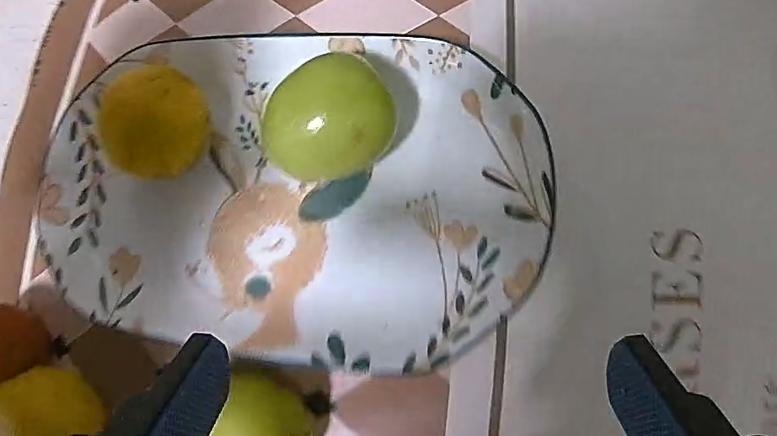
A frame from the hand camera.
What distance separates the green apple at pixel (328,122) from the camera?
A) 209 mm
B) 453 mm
A
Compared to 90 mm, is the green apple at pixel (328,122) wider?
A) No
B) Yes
A
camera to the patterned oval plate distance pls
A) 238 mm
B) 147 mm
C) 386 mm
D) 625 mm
A
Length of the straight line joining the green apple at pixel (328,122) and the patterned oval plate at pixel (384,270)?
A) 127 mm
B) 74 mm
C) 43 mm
B
